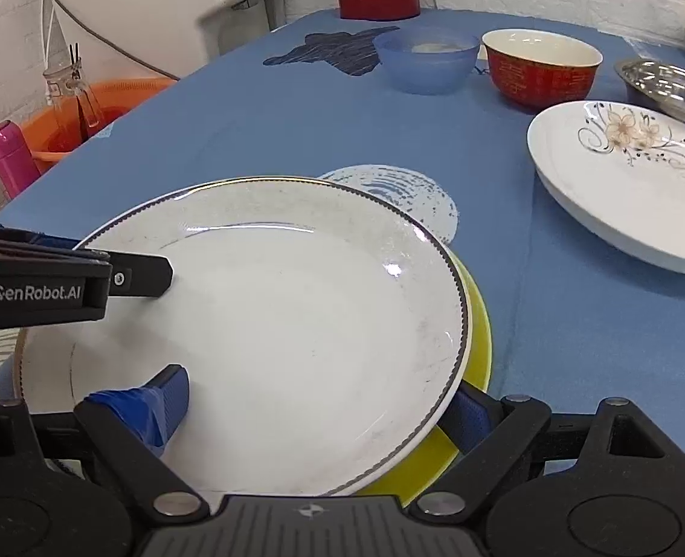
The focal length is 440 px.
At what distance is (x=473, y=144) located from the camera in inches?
12.21

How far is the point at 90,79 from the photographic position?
79.8 centimetres

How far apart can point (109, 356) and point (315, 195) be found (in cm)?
10.9

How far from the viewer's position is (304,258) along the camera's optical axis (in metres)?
0.185

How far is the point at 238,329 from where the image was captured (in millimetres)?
166

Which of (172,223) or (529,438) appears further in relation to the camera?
(172,223)

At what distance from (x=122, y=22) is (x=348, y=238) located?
2.563 ft

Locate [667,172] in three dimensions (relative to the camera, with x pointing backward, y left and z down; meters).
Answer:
(-0.257, -0.236, -0.073)

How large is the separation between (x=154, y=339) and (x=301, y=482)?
0.081m

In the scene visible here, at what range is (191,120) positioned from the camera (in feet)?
1.310

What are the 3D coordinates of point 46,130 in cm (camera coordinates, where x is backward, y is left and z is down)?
(-72.6, 58.8, -29.4)

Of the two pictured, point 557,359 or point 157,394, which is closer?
point 157,394

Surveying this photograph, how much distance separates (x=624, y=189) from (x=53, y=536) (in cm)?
32.1

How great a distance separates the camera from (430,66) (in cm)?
35.4

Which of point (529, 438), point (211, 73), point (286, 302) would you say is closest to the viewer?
point (529, 438)

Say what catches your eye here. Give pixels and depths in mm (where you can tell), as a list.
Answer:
- yellow plate [476,345]
- white floral plate [651,194]: 246 mm
- red bowl [540,69]: 294 mm
- large white plate [301,327]: 165 mm
- blue bowl [424,53]

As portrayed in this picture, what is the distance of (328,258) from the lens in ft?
0.601

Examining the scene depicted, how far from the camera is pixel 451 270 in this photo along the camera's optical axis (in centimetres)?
15.2
